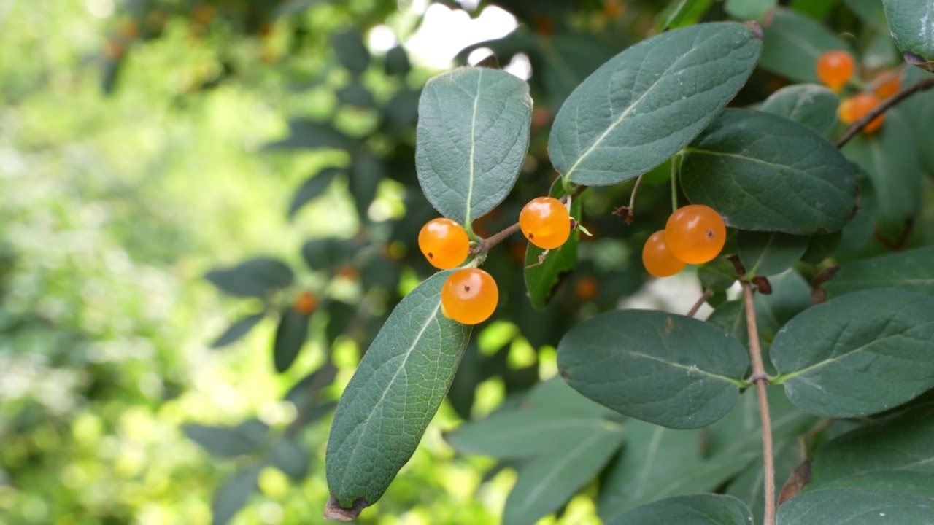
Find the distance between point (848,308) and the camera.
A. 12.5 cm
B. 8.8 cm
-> A.
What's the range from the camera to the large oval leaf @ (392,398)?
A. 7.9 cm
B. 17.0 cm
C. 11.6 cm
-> C.
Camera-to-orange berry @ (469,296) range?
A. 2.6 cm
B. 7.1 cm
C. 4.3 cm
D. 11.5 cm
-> D.
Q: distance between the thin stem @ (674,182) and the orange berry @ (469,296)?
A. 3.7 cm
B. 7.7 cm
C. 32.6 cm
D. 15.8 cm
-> A.
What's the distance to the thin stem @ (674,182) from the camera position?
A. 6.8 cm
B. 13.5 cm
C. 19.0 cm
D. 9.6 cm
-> B.
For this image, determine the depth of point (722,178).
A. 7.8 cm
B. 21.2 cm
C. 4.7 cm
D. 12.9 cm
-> D.
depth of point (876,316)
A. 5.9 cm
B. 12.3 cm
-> B.
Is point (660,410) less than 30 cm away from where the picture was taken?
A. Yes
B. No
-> A.
